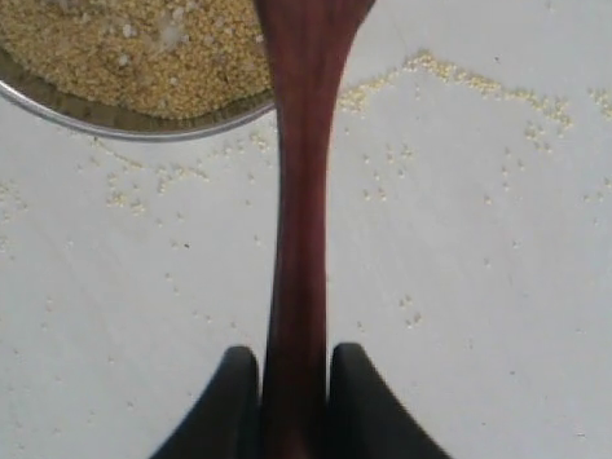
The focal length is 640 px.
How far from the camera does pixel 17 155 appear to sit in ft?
0.804

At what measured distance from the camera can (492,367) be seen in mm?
269

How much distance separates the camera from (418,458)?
0.081 m

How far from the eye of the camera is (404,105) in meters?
0.237

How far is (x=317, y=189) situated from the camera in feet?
0.365

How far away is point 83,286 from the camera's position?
262 mm

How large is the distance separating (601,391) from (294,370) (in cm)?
21.0

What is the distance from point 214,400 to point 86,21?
0.137 m

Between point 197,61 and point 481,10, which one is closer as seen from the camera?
point 197,61

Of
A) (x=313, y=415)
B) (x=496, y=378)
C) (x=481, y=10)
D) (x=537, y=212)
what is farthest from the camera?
(x=496, y=378)

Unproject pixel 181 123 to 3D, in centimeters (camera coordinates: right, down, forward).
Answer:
(-3.6, -3.1, 18.2)

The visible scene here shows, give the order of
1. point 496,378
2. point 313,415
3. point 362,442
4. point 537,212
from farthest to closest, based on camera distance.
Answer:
point 496,378 > point 537,212 > point 313,415 > point 362,442

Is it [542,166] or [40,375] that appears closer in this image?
[542,166]

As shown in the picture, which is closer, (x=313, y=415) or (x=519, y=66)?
(x=313, y=415)

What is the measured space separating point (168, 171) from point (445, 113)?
107 mm

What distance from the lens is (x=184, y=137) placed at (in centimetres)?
17.6

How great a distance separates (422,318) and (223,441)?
189 mm

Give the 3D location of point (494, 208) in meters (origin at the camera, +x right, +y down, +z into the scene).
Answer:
(0.073, -0.008, 0.248)

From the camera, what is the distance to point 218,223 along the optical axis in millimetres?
252

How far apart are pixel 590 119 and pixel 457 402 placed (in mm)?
126

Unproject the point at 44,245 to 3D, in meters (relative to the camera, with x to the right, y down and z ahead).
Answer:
(-0.105, 0.006, 0.256)

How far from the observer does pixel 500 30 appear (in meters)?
0.228

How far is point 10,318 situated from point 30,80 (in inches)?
4.92
